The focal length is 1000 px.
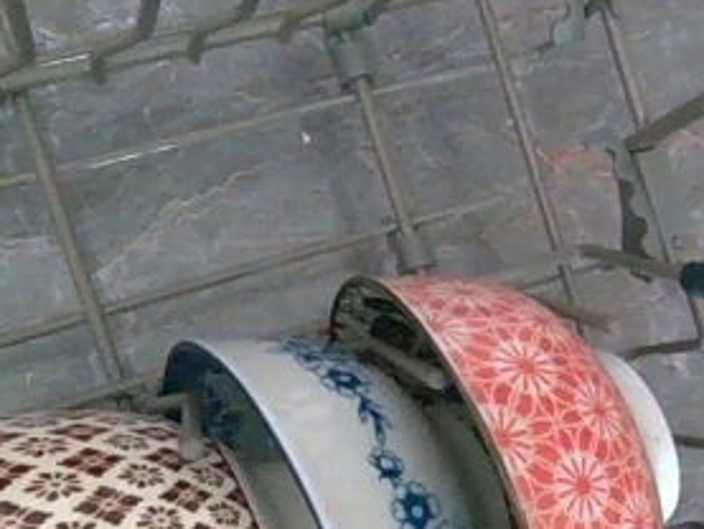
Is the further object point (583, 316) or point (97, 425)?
point (583, 316)

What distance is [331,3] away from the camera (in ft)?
0.864

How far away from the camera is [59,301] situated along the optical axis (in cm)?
31.4

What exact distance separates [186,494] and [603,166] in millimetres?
210

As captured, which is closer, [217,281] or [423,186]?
[217,281]

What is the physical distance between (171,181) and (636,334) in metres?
0.162

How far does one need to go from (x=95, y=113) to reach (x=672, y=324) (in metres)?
0.201

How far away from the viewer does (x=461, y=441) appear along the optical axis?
0.766 ft

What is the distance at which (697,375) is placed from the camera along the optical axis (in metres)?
0.343

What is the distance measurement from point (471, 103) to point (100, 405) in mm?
154

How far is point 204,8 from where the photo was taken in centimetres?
33.4

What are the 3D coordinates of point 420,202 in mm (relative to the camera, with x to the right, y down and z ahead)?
(23, -20, 335)

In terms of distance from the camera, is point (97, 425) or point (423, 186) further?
point (423, 186)

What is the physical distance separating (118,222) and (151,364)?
44mm

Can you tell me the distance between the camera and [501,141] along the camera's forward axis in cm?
34.3

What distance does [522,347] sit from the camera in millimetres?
201

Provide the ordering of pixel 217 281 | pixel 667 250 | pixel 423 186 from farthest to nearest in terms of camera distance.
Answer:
pixel 423 186 → pixel 217 281 → pixel 667 250

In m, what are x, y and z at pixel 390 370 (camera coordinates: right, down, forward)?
(0.010, 0.026, 0.246)

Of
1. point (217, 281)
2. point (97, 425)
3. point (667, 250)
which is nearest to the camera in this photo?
point (97, 425)

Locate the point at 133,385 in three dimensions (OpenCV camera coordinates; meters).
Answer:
(-0.057, 0.033, 0.279)

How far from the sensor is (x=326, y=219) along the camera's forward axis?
0.330m

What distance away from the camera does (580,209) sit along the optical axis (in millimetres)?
344
